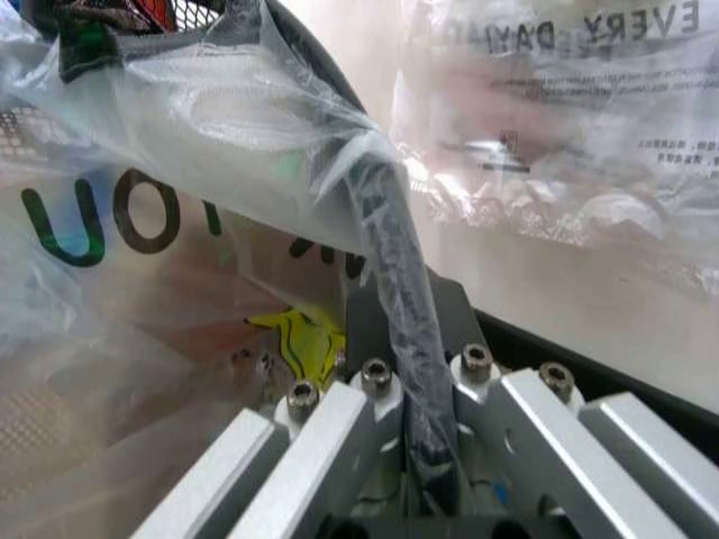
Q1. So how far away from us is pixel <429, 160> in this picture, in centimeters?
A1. I'd estimate 35.5 centimeters.

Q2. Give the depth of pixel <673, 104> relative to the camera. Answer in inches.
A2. Maybe 9.0 inches.

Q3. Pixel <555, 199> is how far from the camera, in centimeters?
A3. Roughly 28.7 centimeters.

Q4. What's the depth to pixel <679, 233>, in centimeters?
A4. Roughly 23.2 centimeters.

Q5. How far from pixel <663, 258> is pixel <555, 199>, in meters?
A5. Just about 0.076 meters.

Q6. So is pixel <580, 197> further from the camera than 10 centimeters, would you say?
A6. yes

